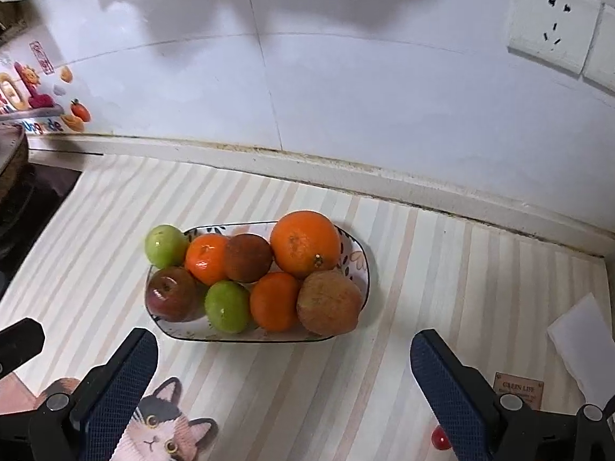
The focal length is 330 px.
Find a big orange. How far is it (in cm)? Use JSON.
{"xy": [304, 240], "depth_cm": 34.1}
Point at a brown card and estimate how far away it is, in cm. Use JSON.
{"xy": [531, 390], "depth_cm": 27.6}
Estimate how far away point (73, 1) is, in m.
0.32
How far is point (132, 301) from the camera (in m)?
0.42
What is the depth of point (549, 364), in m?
0.28
